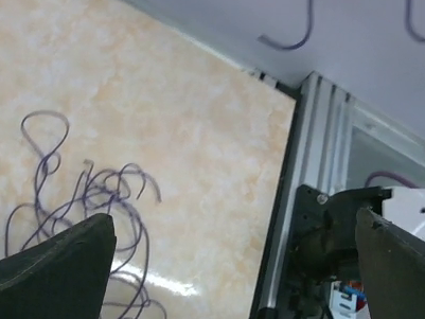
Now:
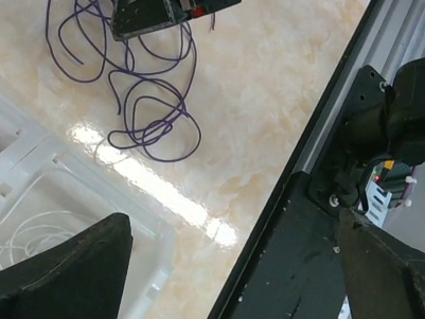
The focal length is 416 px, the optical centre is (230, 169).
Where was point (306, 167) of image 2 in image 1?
[270, 302]
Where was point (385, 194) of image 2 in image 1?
[350, 298]
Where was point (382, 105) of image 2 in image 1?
[322, 231]
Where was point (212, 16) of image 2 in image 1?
[155, 192]
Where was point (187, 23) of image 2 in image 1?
[134, 209]
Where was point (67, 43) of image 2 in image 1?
hidden
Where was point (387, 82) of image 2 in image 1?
[324, 195]
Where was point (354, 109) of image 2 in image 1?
[301, 231]
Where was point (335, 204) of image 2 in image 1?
out of view
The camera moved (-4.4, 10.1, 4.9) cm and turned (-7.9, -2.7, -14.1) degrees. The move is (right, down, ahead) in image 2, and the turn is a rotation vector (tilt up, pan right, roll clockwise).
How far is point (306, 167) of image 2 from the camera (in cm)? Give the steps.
In image 1: (270, 302)
Lens distortion: small
Without the rotation = (270, 302) rotated by (7.9, 2.7, 14.1) degrees = (262, 250)
Parallax in y = 250 − 167 = 83 px
Pixels from centre = 250 − 169 = 81 px
Depth = (focal length × move down − pixels from centre × move ahead) ÷ parallax = (416 × 10.1 − 81 × 4.9) ÷ 83 = (4201.6 − 396.9) ÷ 83 = 3804.7 ÷ 83 = 45.8 cm
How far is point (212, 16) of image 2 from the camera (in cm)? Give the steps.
In image 1: (155, 192)
Lens distortion: small
Without the rotation = (155, 192) rotated by (7.9, 2.7, 14.1) degrees = (178, 119)
Parallax in y = 119 − 16 = 103 px
Pixels from centre = 119 − 169 = -50 px
Depth = (focal length × move down − pixels from centre × move ahead) ÷ parallax = (416 × 10.1 − (-50) × 4.9) ÷ 103 = (4201.6 − (-245)) ÷ 103 = 4446.6 ÷ 103 = 43.2 cm
